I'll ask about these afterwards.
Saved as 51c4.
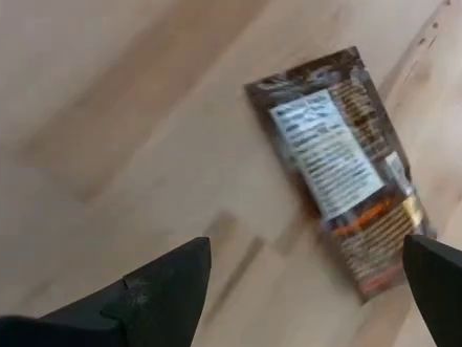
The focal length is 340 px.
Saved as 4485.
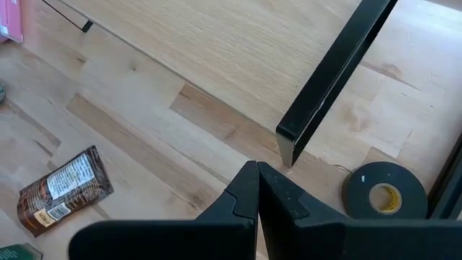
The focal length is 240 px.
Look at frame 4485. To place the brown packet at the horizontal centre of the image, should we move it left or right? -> Right.
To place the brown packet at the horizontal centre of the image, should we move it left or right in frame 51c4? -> Left.
